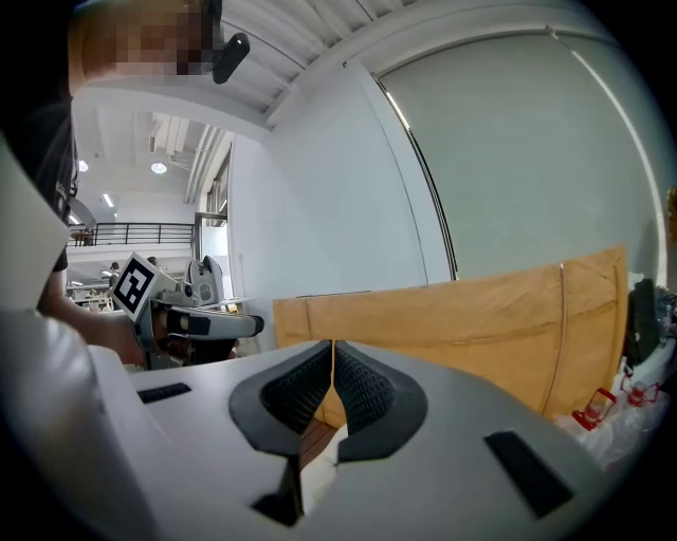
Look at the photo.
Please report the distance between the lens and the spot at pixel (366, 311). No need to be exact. roughly 29 inches
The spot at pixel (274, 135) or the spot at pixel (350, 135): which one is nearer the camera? the spot at pixel (350, 135)
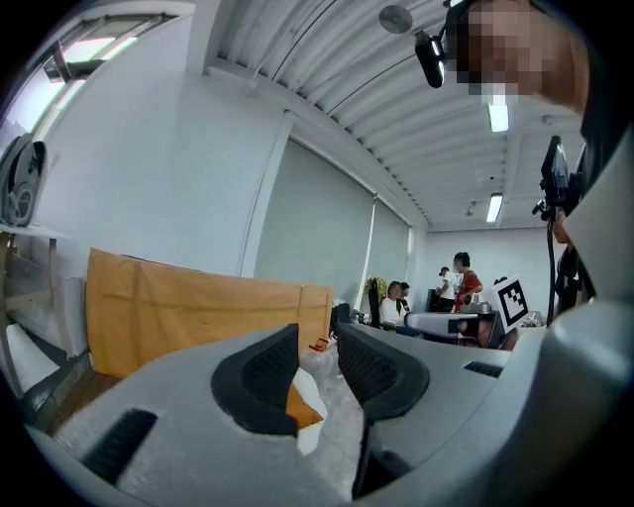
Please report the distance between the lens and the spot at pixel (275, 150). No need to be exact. roughly 46 inches
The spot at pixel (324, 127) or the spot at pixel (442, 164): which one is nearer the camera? the spot at pixel (324, 127)
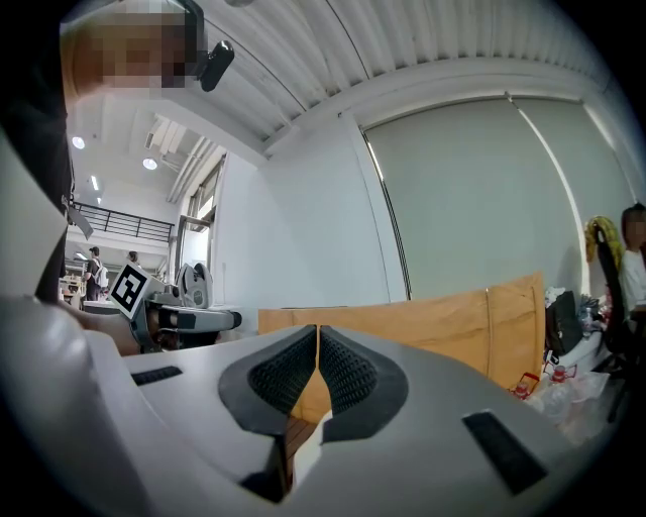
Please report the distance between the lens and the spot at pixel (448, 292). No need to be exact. roughly 31 inches
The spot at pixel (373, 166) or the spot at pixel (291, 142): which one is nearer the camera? the spot at pixel (373, 166)
